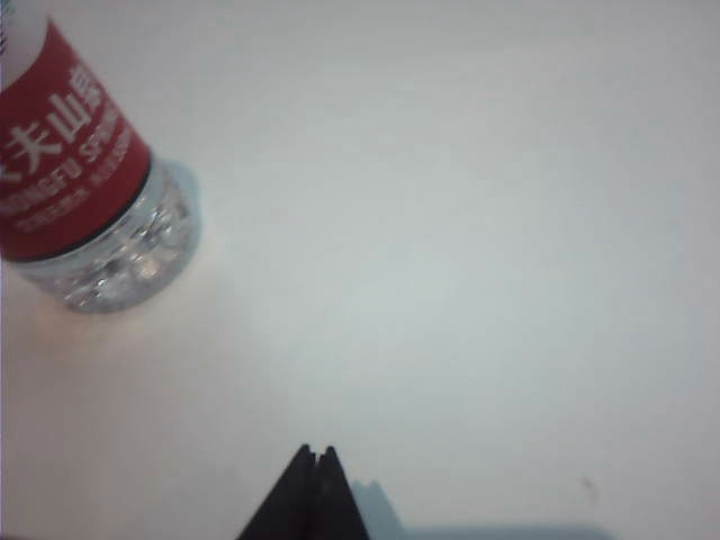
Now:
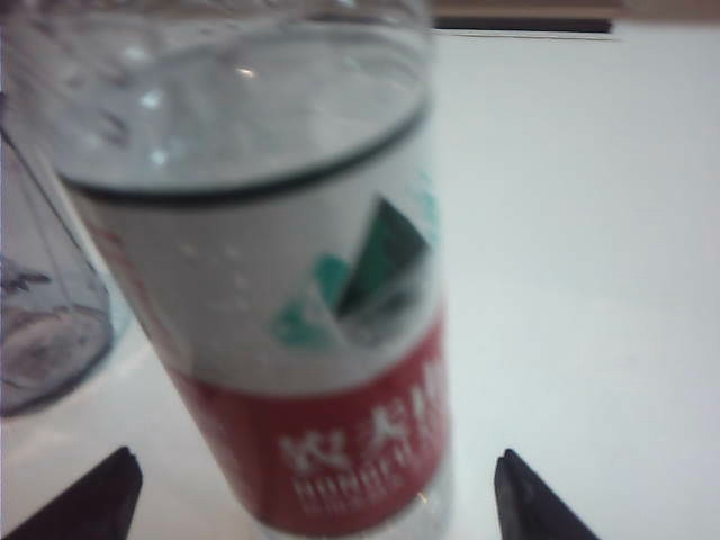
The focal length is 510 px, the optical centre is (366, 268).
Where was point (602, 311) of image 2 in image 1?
[329, 94]
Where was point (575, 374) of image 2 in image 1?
[306, 146]
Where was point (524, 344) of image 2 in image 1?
[270, 138]
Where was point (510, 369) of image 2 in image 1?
[259, 159]
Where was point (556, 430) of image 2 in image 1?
[290, 188]
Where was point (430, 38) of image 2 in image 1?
out of view
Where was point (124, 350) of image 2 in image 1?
out of view
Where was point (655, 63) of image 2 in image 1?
out of view
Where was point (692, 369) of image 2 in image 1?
[388, 114]
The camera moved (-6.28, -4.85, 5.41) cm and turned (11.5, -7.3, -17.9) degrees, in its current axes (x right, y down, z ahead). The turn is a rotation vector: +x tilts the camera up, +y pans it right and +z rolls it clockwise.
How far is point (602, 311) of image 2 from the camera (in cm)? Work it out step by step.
Match in image 1: (329, 94)
Lens distortion: small
Without the rotation = (329, 94) rotated by (-11.5, 7.3, 17.9) degrees = (431, 207)
Shift in x = 431 - 602 = -171 px
Pixels from centre = 431 - 366 = 65 px
Depth = (focal length × move right - pixels from centre × move ahead) / shift = (510 × (-6.28) - 65 × 5.41) / (-171) = (-3202.8 - 351.65) / (-171) = -3554.45 / (-171) = 20.8 cm
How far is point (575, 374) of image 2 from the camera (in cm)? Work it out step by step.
Match in image 1: (306, 146)
Lens distortion: small
Without the rotation = (306, 146) rotated by (-11.5, 7.3, 17.9) degrees = (395, 247)
Shift in x = 395 - 575 = -180 px
Pixels from centre = 395 - 366 = 29 px
Depth = (focal length × move right - pixels from centre × move ahead) / shift = (510 × (-6.28) - 29 × 5.41) / (-180) = (-3202.8 - 156.89) / (-180) = -3359.69 / (-180) = 18.7 cm
